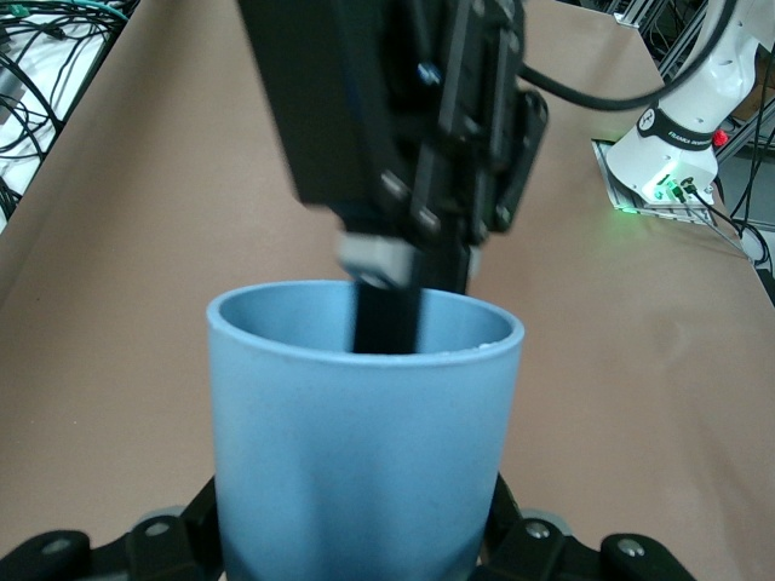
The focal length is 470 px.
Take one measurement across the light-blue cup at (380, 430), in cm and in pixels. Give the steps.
Actual size ≈ 6.8 cm
Endpoints: (214, 430), (505, 430)
Size in pixels = 505 − 214 = 291 px
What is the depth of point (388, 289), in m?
0.144
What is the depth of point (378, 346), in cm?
14.7
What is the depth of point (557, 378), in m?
0.655
